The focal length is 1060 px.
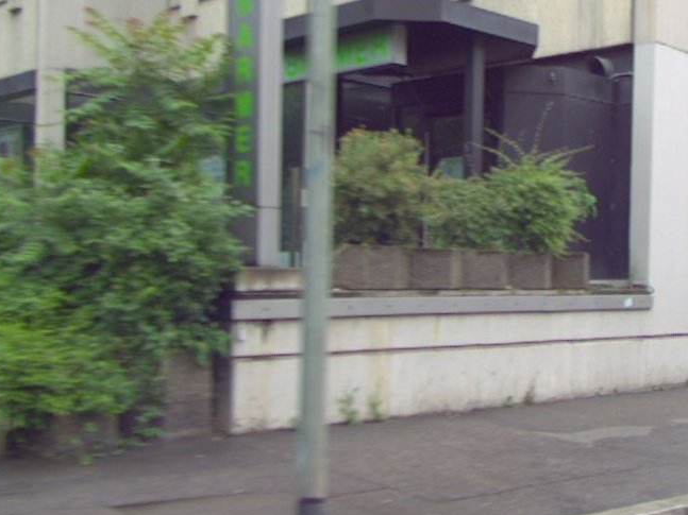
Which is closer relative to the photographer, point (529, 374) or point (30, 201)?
point (30, 201)

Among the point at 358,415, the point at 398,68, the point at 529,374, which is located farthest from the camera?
the point at 398,68

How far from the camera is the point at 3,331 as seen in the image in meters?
7.86

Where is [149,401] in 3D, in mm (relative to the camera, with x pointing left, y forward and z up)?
(1462, 8189, -1067)

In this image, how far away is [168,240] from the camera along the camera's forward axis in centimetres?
805

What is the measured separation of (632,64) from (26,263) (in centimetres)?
769

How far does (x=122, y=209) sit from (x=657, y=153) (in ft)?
23.2

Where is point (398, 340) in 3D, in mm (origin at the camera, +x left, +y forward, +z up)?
(-528, 9872, -747)

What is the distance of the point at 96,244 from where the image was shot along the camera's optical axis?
8612 millimetres

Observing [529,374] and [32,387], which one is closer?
[32,387]

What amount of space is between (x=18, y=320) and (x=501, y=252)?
4802 millimetres

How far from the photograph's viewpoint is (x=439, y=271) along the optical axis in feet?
33.6

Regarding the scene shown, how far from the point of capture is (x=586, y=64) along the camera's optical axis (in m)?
13.5

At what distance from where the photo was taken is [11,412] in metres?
7.49

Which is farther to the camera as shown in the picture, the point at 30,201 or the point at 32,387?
the point at 30,201

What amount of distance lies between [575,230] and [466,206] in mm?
2476

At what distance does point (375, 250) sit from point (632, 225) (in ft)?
14.5

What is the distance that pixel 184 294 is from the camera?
8.24 meters

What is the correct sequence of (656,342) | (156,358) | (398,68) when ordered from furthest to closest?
(398,68) → (656,342) → (156,358)

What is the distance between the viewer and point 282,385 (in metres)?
9.03

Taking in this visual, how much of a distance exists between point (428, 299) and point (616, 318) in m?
3.13

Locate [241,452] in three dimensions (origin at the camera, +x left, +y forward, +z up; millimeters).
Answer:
(745, 7890, -1399)

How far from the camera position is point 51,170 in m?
8.71
